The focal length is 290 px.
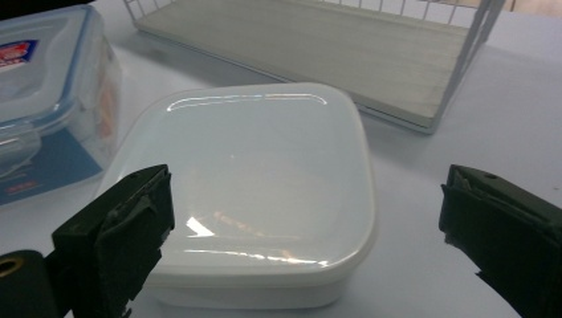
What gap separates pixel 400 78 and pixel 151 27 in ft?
1.02

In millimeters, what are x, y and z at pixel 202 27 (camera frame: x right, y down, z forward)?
(-96, -162, 353)

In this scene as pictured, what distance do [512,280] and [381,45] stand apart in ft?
0.86

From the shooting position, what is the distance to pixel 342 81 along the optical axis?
25.2cm

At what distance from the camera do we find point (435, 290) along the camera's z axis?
0.15 metres

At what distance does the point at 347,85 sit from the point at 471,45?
3.82 inches

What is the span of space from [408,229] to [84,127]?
221 millimetres

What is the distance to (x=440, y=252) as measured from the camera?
16.3cm

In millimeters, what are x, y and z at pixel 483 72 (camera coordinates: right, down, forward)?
(187, -80, 265)

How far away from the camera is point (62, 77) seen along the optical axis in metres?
0.20

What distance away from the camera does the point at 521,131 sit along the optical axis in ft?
0.70

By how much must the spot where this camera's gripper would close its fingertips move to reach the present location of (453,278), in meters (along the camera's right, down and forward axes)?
(0.084, 0.058, 0.041)

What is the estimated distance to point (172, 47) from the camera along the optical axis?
13.97 inches

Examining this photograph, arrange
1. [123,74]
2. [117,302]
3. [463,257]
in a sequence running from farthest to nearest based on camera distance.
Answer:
[123,74]
[463,257]
[117,302]

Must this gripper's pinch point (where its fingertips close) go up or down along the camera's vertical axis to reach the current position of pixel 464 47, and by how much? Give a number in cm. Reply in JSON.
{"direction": "up", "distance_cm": 7.3}

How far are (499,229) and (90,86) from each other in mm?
245

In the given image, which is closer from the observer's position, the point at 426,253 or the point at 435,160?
the point at 426,253

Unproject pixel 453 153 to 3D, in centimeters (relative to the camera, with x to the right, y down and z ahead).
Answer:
(12.6, -0.4, 20.8)

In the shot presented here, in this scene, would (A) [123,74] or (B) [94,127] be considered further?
(A) [123,74]

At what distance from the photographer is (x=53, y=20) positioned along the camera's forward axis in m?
0.27

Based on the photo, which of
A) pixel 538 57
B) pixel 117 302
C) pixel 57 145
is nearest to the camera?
pixel 117 302

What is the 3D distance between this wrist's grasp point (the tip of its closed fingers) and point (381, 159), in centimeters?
11.8

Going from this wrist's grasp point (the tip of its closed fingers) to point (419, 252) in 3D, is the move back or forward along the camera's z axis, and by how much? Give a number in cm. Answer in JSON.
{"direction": "forward", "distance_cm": 5.2}

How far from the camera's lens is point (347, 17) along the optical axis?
330mm

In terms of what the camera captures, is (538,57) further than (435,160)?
Yes

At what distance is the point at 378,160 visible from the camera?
210 millimetres

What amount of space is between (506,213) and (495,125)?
0.644ft
